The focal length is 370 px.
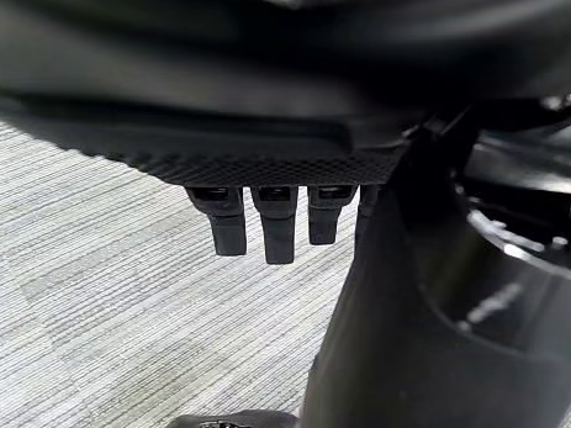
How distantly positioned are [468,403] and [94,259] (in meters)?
0.62

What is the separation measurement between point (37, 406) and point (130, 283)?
0.652ft

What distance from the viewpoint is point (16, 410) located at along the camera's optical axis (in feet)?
1.75

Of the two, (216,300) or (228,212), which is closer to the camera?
(228,212)

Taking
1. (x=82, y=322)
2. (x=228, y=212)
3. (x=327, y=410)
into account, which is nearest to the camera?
(x=327, y=410)

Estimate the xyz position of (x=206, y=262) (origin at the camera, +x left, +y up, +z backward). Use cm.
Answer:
(12.7, -7.9, -61.8)

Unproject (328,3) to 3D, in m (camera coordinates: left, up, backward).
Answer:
(-0.005, 0.024, -0.044)

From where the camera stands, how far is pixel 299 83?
5.2 cm

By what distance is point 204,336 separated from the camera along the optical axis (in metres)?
0.59

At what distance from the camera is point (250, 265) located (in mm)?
628

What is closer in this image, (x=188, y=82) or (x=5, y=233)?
(x=188, y=82)

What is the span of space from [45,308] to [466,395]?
64.4 cm

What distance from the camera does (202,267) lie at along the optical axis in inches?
24.20

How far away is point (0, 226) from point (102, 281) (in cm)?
16.9

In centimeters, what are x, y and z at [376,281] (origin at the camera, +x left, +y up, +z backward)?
(-1.7, -1.3, -6.8)

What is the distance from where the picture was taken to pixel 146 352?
0.57 metres

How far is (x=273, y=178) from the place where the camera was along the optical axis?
0.306 ft

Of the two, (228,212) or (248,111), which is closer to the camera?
(248,111)

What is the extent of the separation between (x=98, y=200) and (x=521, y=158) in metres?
0.65

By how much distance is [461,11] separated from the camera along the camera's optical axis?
4.4 cm

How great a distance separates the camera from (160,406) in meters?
0.56

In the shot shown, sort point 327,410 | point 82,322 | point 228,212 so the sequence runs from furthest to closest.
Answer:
1. point 82,322
2. point 228,212
3. point 327,410
